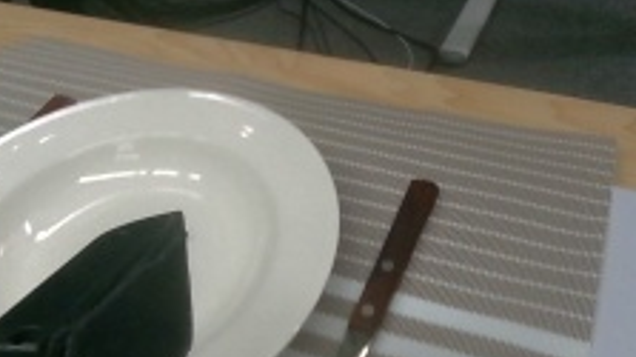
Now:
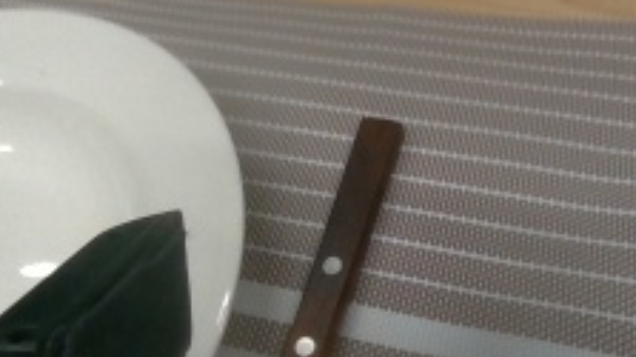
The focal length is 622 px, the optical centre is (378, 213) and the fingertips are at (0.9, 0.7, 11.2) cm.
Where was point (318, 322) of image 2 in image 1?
[376, 299]
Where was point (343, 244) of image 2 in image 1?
[396, 254]
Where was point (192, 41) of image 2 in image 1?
[296, 121]
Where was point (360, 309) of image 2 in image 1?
[402, 297]
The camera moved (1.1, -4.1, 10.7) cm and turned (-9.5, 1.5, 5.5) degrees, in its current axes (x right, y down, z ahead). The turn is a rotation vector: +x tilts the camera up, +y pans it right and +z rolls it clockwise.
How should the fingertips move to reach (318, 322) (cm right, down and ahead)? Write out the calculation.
Match in image 1: (376, 299)
Lens distortion: small
Corrected for the turn = (376, 299) rotated by (9.5, -1.5, -5.5) degrees = (363, 196)
Disparity in y = 196 − 322 = -126 px
Pixels from centre = 196 − 213 = -17 px
Depth = (focal length × move down − pixels from centre × move ahead) / disparity = (622 × (-4.1) − (-17) × 10.7) / (-126) = (-2550.2 − (-181.9)) / (-126) = -2368.3 / (-126) = 18.8 cm
Right of the camera = (x − centre x) × depth / focal length = (318 − 378) × 18.8 / 622 = -1.8 cm
Down from the camera = (y − centre y) × depth / focal length = (322 − 213) × 18.8 / 622 = 3.3 cm
Offset = (right, down, depth) − fingertips = (-1.8, 3.3, 18.8) − (0.9, 0.7, 11.2) = (-2.7, 2.6, 7.6) cm
If I closed now, would that point be between the fingertips? no
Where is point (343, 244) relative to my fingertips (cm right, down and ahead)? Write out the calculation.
Match in image 1: (396, 254)
Lens distortion: small
Corrected for the turn = (396, 254) rotated by (9.5, -1.5, -5.5) degrees = (379, 150)
Disparity in y = 150 − 244 = -94 px
Pixels from centre = 150 − 213 = -63 px
Depth = (focal length × move down − pixels from centre × move ahead) / disparity = (622 × (-4.1) − (-63) × 10.7) / (-94) = (-2550.2 − (-674.1)) / (-94) = -1876.1 / (-94) = 20.0 cm
Right of the camera = (x − centre x) × depth / focal length = (343 − 378) × 20.0 / 622 = -1.1 cm
Down from the camera = (y − centre y) × depth / focal length = (244 − 213) × 20.0 / 622 = 1.0 cm
Offset = (right, down, depth) − fingertips = (-1.1, 1.0, 20.0) − (0.9, 0.7, 11.2) = (-2.0, 0.3, 8.8) cm
If I closed now, would that point be between the fingertips? no
